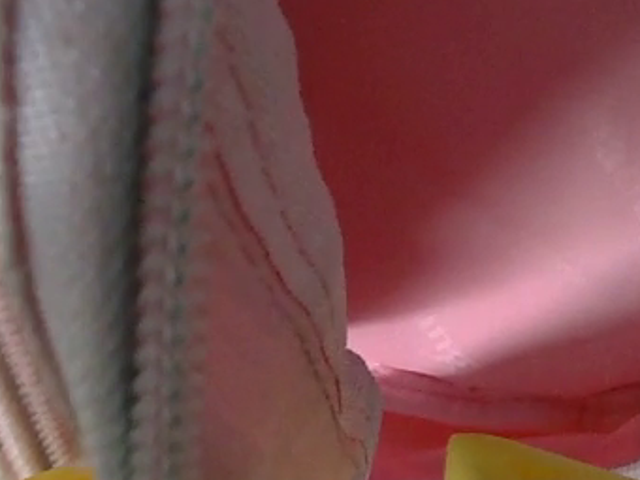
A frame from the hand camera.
> The surface at x=575, y=17 and the surface at x=514, y=420: which of them is farther from the lens? Tell me briefly.
The surface at x=514, y=420, it's more distant.
> The surface at x=567, y=415 and the surface at x=447, y=21: which of them is farther from the lens? Tell me briefly.
The surface at x=567, y=415, it's more distant.
> The surface at x=569, y=364 and the surface at x=479, y=102: which of them is farther from the lens? Tell me briefly.
The surface at x=569, y=364, it's more distant.
> Could you estimate how far the surface at x=537, y=228 is from the camera? Round it. Tell me briefly.
It's 7 inches away.
